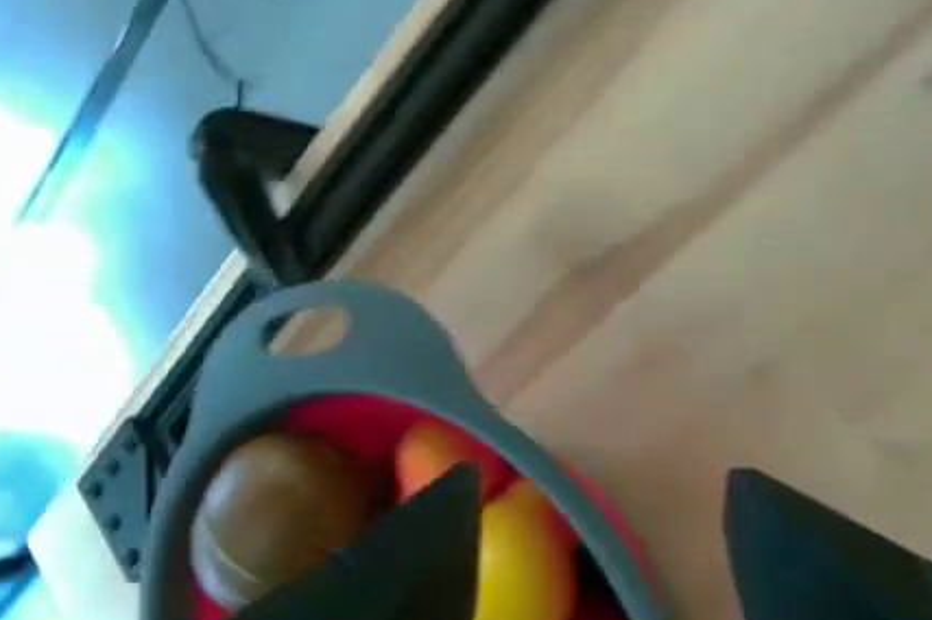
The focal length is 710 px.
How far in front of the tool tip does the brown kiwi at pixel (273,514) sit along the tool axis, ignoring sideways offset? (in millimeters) 87 mm.
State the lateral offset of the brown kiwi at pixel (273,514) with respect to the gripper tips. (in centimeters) Left 9.0 cm.
